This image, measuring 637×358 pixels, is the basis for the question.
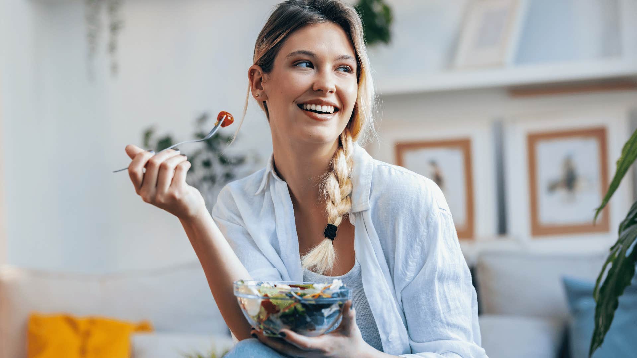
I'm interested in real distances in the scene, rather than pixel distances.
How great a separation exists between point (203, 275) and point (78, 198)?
60.3 inches

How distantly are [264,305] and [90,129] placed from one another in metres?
2.98

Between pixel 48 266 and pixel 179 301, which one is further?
pixel 48 266

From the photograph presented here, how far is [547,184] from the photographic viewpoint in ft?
8.96

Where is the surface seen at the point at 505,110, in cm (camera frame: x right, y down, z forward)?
(94, -34, 284)

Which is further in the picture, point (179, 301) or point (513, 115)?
point (513, 115)

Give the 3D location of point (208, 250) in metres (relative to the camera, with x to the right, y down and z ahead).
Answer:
(-0.20, 0.13, 1.01)

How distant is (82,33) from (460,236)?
2.54 m

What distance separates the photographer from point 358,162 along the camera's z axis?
4.16 feet

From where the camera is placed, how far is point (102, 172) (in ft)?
11.2

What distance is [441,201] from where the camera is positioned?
3.88 feet

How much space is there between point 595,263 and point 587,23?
1.27 m

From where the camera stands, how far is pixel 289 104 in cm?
118

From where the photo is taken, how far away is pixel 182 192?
34.8 inches

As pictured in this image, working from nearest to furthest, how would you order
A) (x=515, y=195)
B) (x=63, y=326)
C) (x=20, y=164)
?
(x=63, y=326) → (x=515, y=195) → (x=20, y=164)

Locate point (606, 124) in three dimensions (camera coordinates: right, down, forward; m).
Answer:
(1.37, -0.26, 2.69)

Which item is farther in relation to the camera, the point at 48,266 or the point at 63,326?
the point at 48,266

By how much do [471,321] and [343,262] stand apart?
30 centimetres

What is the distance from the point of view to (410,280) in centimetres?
113

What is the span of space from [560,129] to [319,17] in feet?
6.34

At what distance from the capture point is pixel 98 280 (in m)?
2.29

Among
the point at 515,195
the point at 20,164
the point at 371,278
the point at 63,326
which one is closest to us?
the point at 371,278

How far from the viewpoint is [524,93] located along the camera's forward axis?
279cm
